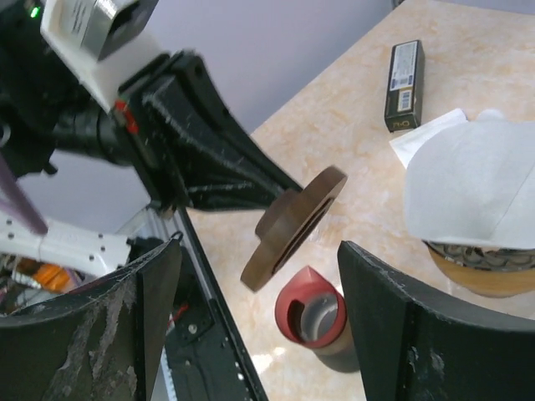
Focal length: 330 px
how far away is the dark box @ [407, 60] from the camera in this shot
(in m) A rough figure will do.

0.58m

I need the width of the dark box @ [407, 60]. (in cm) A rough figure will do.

6cm

